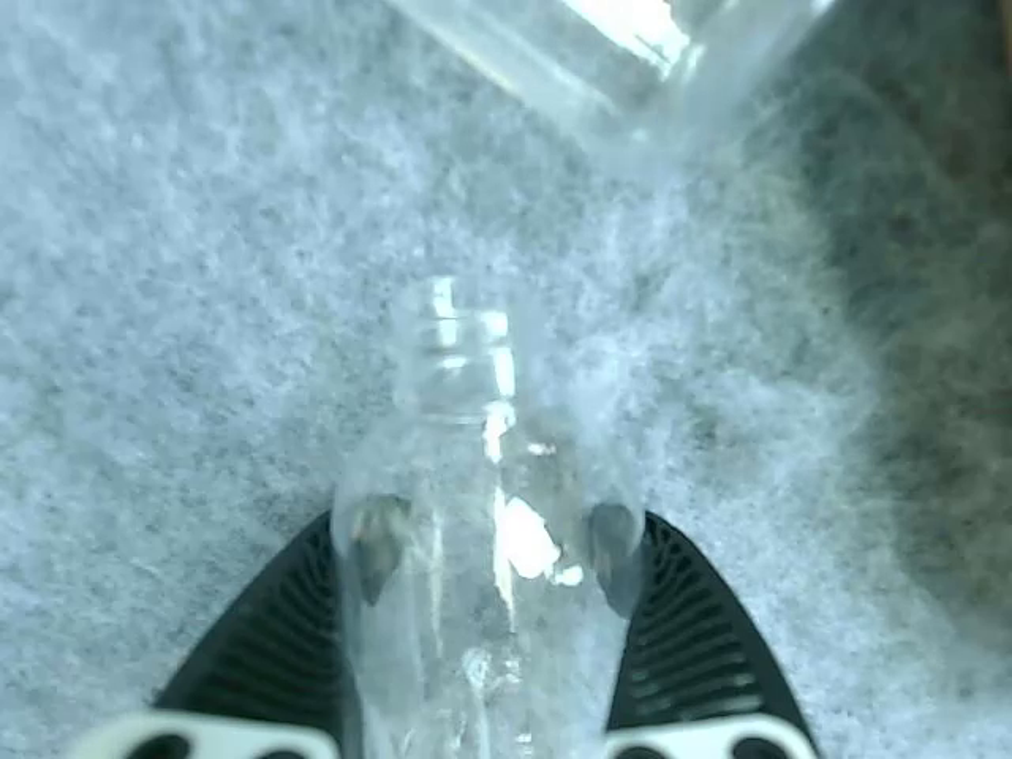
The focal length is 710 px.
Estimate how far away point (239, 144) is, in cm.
9.6
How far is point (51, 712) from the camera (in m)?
0.14
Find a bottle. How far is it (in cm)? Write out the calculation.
Location: (490, 585)
Endpoints: (332, 517), (642, 517)
Size in pixels = 642 - 332 = 310 px
Physical size ≈ 4.7 cm
Distance from the camera = focal length * physical size / size in pixels = 710 * 4.7 / 310 = 10.8 cm
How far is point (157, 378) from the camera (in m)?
0.11
